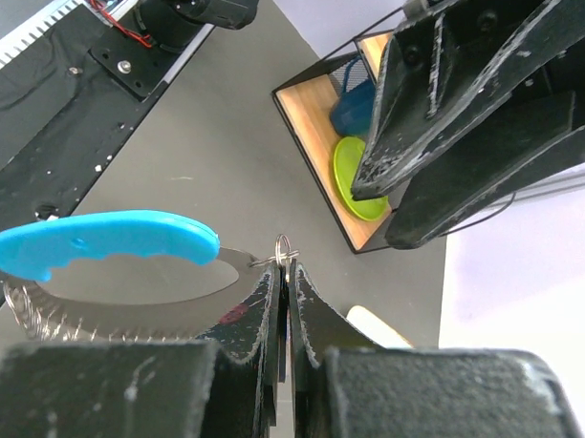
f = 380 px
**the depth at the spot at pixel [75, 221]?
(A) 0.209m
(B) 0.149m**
(B) 0.149m

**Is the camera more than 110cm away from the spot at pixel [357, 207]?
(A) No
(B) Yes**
(A) No

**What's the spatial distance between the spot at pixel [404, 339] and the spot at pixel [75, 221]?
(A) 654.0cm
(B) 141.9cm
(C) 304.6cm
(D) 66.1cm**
(D) 66.1cm

